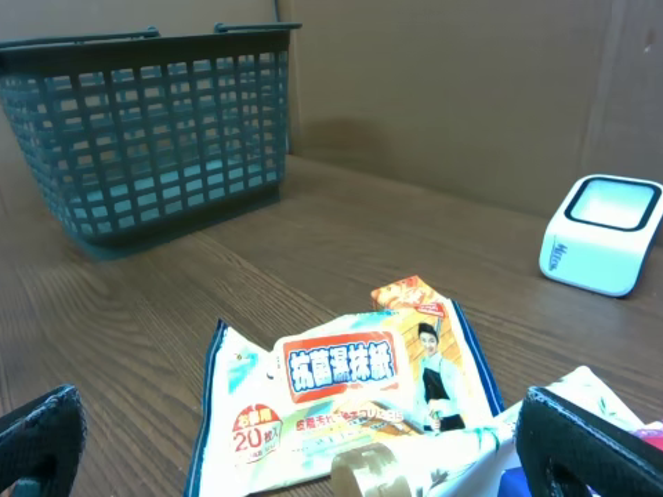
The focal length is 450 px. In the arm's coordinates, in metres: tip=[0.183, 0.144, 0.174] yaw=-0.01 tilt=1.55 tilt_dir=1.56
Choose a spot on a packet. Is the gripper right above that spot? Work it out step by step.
Packet: pixel (312, 399)
Spot straight below the gripper: below the image
Error right in the image ≈ 0.000 m
Error up in the image ≈ 0.158 m
Image right, in the arm's axes = (cos(yaw), sin(yaw)) = (cos(-0.01), sin(-0.01)) = (1.000, -0.010)
Image up, in the arm's axes = (-sin(yaw), cos(yaw)) = (0.010, 1.000)
Move = error right × image right + error up × image up = 0.000 × (1.000, -0.010) + 0.158 × (0.010, 1.000) = (0.002, 0.158) m
New position = tip + move = (0.183, 0.144) + (0.002, 0.158) = (0.185, 0.302) m
Distance to move = √(0.002² + 0.158²) = 0.158 m
Lined up (within 0.02 m)? 0.158 ≥ 0.02, so no
